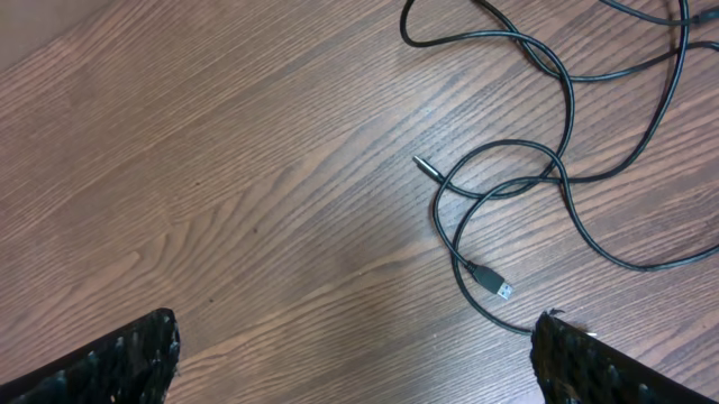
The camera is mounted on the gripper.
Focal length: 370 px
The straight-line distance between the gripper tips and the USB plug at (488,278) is 25cm.
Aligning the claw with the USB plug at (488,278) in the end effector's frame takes 11cm to the right and 13cm down.
